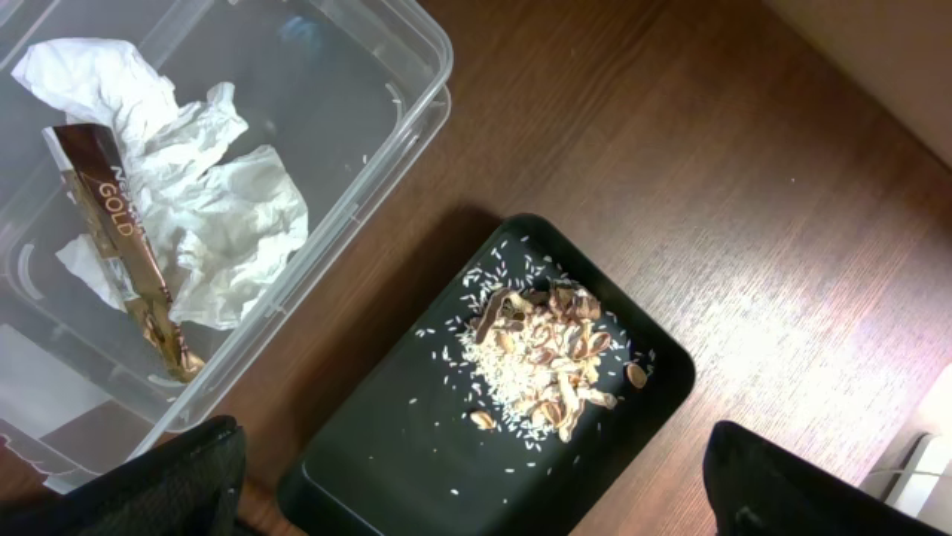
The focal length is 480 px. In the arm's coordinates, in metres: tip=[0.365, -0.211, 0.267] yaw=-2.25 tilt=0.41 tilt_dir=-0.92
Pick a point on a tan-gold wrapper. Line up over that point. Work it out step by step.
Tan-gold wrapper: at (84, 149)
Spot straight below the gripper: (436, 303)
Error right in the picture ≈ -0.207 m
Error up in the picture ≈ 0.096 m
Picture right, in the arm's axes = (cos(yaw), sin(yaw)) = (cos(-2.25), sin(-2.25)) = (-0.628, -0.778)
Picture up, in the arm's axes = (-sin(yaw), cos(yaw)) = (0.778, -0.628)
Move = error right * picture right + error up * picture up = -0.207 * (-0.628, -0.778) + 0.096 * (0.778, -0.628) = (0.205, 0.101) m
Goal = tip + move = (0.365, -0.211) + (0.205, 0.101) = (0.570, -0.110) m
Length of the move = sqrt(0.205^2 + 0.101^2) = 0.229 m
Lined up already (within 0.02 m)? 0.229 >= 0.02, so no
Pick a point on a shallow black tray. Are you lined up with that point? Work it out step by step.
Shallow black tray: at (381, 466)
Spot straight below the gripper: (436, 303)
Error right in the picture ≈ -0.042 m
Error up in the picture ≈ -0.126 m
Picture right, in the arm's axes = (cos(yaw), sin(yaw)) = (cos(-2.25), sin(-2.25)) = (-0.628, -0.778)
Picture up, in the arm's axes = (-sin(yaw), cos(yaw)) = (0.778, -0.628)
Move = error right * picture right + error up * picture up = -0.042 * (-0.628, -0.778) + (-0.126) * (0.778, -0.628) = (-0.072, 0.112) m
Goal = tip + move = (0.365, -0.211) + (-0.072, 0.112) = (0.293, -0.099) m
Length of the move = sqrt((-0.072)^2 + 0.112^2) = 0.133 m
Lined up (within 0.02 m)? 0.133 >= 0.02, so no
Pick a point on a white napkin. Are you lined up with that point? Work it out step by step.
White napkin: at (223, 213)
Spot straight below the gripper: (436, 303)
Error right in the picture ≈ -0.145 m
Error up in the picture ≈ 0.063 m
Picture right, in the arm's axes = (cos(yaw), sin(yaw)) = (cos(-2.25), sin(-2.25)) = (-0.628, -0.778)
Picture up, in the arm's axes = (-sin(yaw), cos(yaw)) = (0.778, -0.628)
Move = error right * picture right + error up * picture up = -0.145 * (-0.628, -0.778) + 0.063 * (0.778, -0.628) = (0.140, 0.073) m
Goal = tip + move = (0.365, -0.211) + (0.140, 0.073) = (0.505, -0.138) m
Length of the move = sqrt(0.140^2 + 0.073^2) = 0.158 m
Lined up (within 0.02 m)? 0.158 >= 0.02, so no
